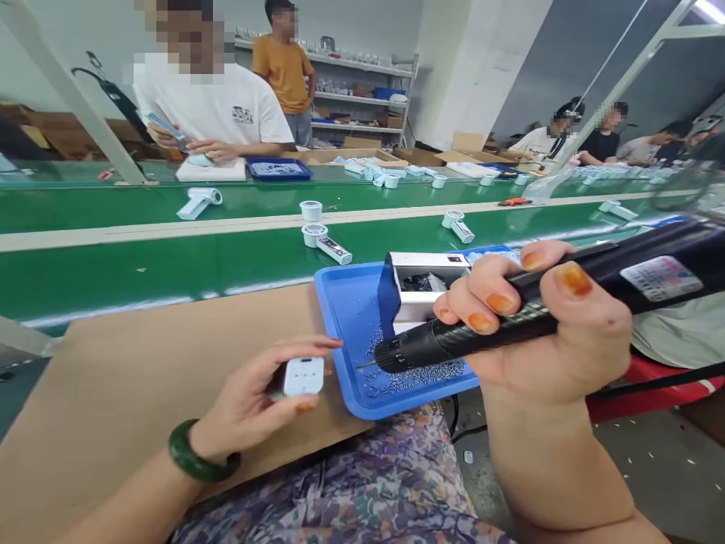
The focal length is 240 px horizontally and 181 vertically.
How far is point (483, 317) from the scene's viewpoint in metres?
0.115

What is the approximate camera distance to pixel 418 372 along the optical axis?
1.142 ft

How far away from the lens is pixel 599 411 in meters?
0.896

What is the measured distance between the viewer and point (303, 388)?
0.663ft

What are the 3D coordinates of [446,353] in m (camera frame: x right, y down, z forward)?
(0.053, 0.067, 0.144)

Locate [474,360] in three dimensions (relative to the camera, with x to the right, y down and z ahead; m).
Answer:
(0.074, 0.077, 0.151)

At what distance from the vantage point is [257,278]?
58.34 inches

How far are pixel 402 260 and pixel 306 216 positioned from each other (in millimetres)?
450

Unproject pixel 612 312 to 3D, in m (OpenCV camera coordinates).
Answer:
(0.091, 0.020, 0.076)

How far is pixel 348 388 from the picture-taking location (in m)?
0.306

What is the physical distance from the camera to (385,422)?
418mm

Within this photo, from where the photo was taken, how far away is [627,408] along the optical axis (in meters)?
0.899

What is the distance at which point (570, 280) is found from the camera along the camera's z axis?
0.083m
